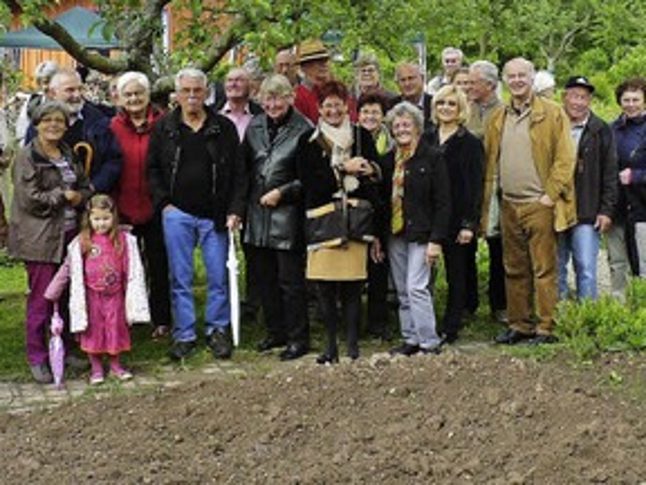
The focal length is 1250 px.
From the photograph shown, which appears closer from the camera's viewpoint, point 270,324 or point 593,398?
point 593,398

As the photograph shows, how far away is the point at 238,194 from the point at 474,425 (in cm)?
302

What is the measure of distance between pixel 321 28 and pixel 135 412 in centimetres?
295

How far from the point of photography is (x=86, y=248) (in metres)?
7.53

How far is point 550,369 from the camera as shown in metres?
6.67

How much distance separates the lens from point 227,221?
26.8 ft

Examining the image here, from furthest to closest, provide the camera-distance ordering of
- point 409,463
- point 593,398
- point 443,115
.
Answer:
point 443,115 > point 593,398 > point 409,463

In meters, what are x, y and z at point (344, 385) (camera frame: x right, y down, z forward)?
(0.11, 0.71, 6.25)

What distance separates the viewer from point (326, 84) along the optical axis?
7.91 metres

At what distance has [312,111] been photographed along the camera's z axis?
9.10 m

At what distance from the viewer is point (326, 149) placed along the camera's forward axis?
777 cm

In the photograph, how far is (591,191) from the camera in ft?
26.8

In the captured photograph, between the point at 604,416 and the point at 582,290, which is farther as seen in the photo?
the point at 582,290

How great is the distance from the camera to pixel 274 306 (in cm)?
845

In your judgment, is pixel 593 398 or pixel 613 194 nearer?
pixel 593 398

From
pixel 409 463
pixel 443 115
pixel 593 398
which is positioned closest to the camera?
pixel 409 463

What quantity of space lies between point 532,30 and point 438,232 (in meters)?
18.6

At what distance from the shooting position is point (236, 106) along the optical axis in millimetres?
8348

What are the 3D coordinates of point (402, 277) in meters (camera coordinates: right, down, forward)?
(0.52, 0.22, 8.09)

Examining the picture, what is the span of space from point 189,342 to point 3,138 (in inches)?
80.8

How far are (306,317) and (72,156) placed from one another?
1.82 metres

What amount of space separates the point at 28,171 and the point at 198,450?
8.95ft

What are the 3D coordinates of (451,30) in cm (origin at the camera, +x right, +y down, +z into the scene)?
(91, -150, 883)
